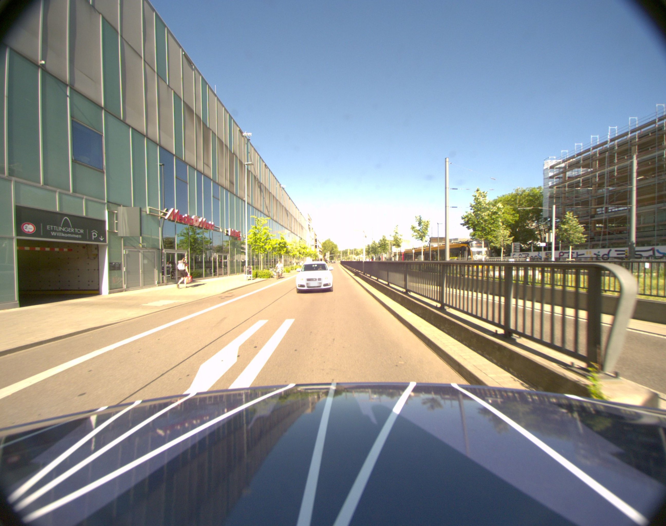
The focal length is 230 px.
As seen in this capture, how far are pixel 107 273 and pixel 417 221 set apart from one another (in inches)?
964

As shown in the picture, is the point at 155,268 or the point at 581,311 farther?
the point at 155,268

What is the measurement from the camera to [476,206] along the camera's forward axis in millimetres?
14174

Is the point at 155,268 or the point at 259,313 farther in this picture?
the point at 155,268

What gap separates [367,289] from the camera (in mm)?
12685

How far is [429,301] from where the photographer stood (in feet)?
18.1

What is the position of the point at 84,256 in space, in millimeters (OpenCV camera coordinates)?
(-12827, -460, 12024)

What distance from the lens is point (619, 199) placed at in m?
41.4

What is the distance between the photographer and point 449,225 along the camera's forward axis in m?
19.4

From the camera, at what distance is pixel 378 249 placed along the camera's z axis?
176ft

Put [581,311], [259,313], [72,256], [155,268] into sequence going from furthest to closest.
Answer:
[155,268] → [72,256] → [259,313] → [581,311]

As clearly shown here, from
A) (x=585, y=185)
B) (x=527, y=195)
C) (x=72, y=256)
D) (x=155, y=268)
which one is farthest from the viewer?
(x=527, y=195)

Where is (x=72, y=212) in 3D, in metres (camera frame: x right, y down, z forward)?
(-11.32, -2.31, 10.12)

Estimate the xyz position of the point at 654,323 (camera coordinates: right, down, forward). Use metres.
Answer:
(7.73, 1.39, 5.65)

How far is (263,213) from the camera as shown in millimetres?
36308

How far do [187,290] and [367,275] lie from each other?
11387 mm

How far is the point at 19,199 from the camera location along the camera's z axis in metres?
8.43

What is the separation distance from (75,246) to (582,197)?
221ft

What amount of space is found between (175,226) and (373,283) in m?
14.4

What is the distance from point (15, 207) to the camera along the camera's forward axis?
829cm

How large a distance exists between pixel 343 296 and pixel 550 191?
6058 centimetres

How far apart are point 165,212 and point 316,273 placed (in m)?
11.6

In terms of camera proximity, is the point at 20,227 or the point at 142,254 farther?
the point at 142,254
